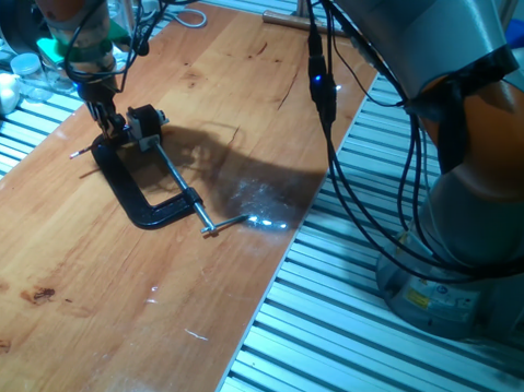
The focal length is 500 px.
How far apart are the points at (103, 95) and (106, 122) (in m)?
0.074
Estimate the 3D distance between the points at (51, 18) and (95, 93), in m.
0.158
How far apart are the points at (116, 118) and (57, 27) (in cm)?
19.7
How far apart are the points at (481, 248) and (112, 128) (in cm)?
65.1
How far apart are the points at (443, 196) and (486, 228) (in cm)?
6.7
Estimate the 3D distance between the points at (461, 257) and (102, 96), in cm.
64.4
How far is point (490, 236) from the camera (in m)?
0.650
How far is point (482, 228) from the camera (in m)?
0.653
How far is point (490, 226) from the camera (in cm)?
65.2
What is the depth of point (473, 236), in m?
0.655
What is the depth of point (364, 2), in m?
0.523
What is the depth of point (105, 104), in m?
0.924
